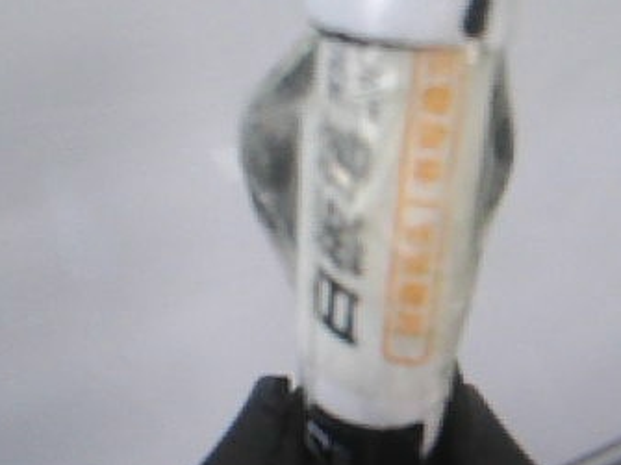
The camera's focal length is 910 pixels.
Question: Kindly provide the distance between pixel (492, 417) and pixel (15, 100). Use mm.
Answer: 138

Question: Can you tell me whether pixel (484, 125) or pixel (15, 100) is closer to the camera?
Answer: pixel (484, 125)

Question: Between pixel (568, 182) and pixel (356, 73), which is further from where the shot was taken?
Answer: pixel (568, 182)

